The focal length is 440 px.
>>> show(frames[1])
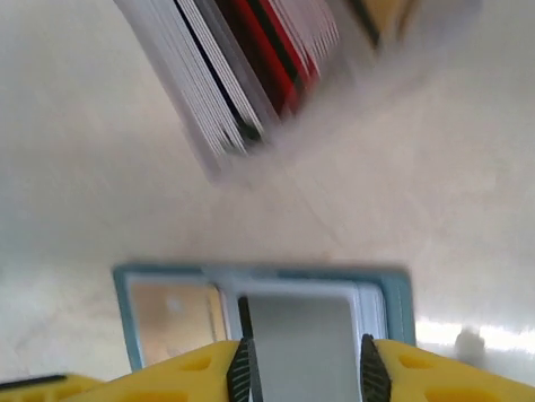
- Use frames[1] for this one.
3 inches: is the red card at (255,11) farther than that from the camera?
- Yes.
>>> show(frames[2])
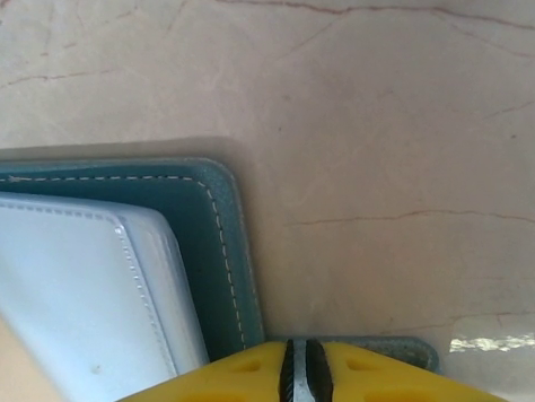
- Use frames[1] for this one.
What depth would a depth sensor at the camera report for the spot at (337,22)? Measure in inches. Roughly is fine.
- 7 inches.
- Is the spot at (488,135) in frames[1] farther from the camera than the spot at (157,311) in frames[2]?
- Yes.
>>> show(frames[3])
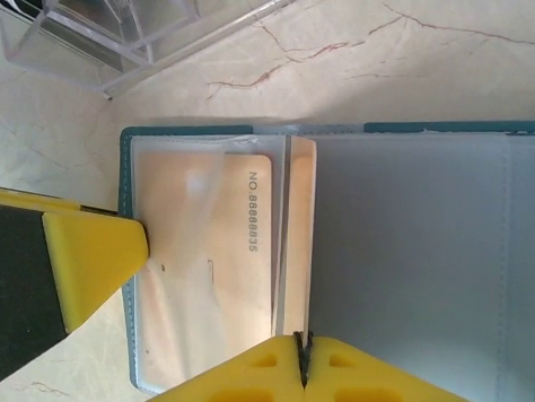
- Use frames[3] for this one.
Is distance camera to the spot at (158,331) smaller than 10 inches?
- Yes.
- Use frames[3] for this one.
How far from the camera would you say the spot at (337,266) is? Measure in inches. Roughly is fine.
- 5 inches.
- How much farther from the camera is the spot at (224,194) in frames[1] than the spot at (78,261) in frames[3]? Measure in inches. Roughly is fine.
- 3 inches.
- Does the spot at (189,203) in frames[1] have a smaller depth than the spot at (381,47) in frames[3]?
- No.
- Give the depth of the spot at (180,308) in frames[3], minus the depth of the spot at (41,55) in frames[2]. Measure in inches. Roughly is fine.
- 3 inches.
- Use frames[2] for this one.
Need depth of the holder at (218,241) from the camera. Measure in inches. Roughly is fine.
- 3 inches.
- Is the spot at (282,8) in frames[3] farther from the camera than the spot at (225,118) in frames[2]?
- Yes.
